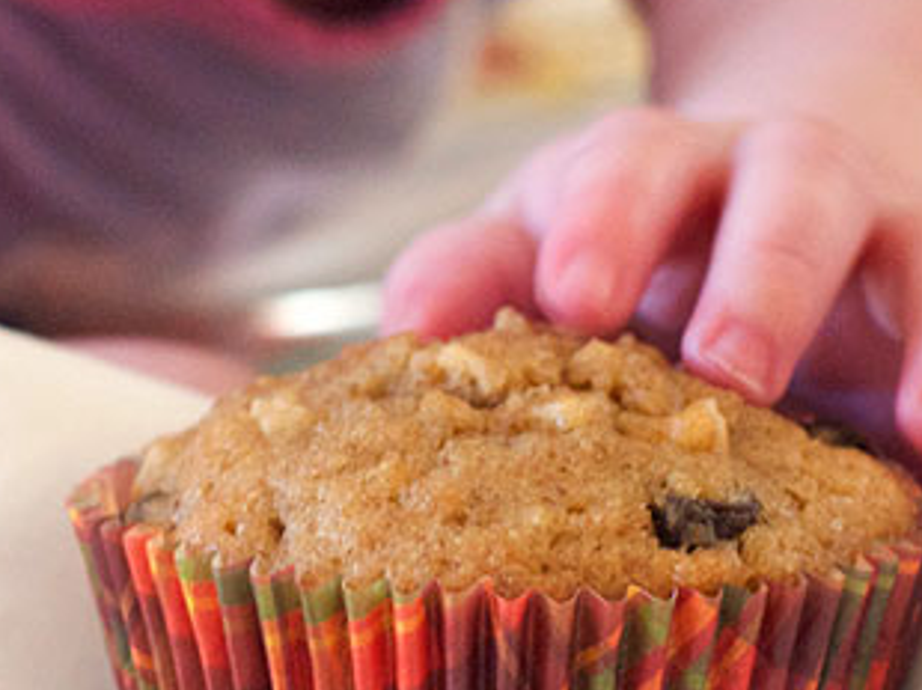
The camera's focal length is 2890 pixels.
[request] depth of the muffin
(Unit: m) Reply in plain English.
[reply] It's roughly 0.22 m from the lens.
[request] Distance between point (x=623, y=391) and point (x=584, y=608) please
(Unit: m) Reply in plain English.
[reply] Looks like 0.03 m.
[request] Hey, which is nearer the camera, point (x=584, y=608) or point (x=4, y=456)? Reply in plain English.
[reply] It's point (x=584, y=608).
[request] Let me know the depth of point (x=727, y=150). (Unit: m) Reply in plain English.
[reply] 0.27 m from the camera.
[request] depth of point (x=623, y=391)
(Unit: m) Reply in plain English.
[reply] Maybe 0.25 m.
